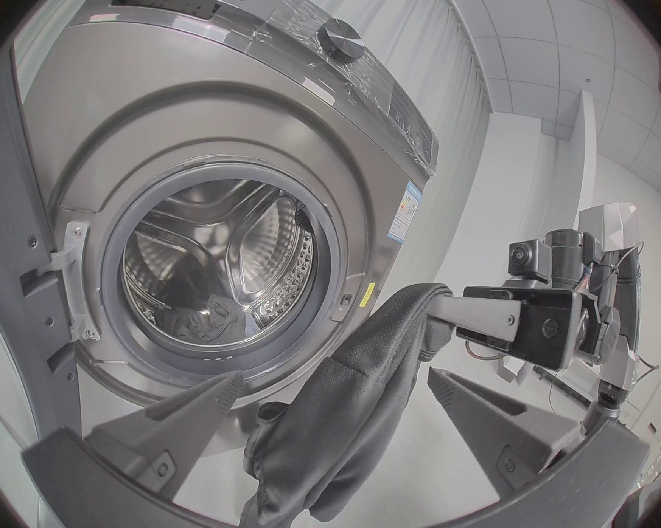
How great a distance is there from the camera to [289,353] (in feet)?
1.068

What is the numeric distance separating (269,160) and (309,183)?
56mm

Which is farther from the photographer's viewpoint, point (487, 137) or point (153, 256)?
point (487, 137)

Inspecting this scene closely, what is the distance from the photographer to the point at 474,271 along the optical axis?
2037 millimetres

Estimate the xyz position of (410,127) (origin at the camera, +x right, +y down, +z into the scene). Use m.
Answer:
(0.129, -0.224, 0.270)

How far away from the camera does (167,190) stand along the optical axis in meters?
0.140

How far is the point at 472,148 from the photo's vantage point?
175.3 cm

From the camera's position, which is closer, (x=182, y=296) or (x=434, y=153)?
(x=434, y=153)

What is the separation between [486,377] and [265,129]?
1901 millimetres

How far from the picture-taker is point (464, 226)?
2.143 metres

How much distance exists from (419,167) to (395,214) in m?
0.104

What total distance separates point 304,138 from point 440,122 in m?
1.657

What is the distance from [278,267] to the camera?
1.877 ft

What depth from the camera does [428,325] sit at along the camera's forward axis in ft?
0.352

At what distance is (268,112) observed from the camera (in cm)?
16.7

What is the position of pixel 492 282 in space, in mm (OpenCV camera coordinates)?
(1878, 201, 1871)

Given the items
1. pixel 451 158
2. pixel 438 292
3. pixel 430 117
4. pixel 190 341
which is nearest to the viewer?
pixel 438 292

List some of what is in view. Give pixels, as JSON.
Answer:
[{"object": "garment", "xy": [333, 429]}]
